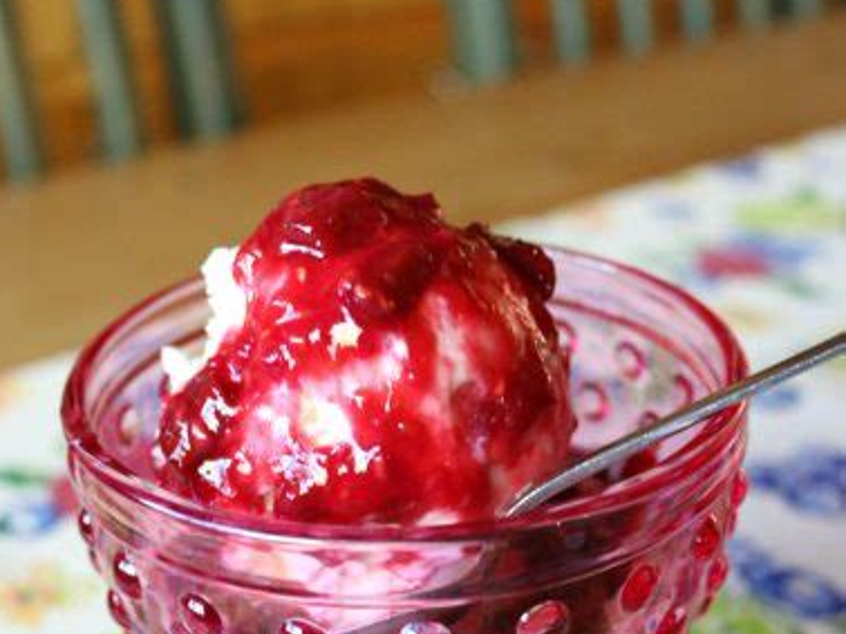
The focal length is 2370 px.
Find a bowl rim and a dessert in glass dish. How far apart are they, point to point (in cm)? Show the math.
Bowl rim: pixel (430, 532), depth ≈ 34.5 cm
Dessert in glass dish: pixel (406, 563), depth ≈ 34.7 cm
Gap across the image ≈ 0.6 cm
Depth gap = 34.7 - 34.5 = 0.2 cm
Total distance = sqrt(gap across the image^2 + depth gap^2) = sqrt(0.6^2 + 0.2^2) = 0.6 cm
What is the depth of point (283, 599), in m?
0.36
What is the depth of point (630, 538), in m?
0.36
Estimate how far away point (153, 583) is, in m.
0.37
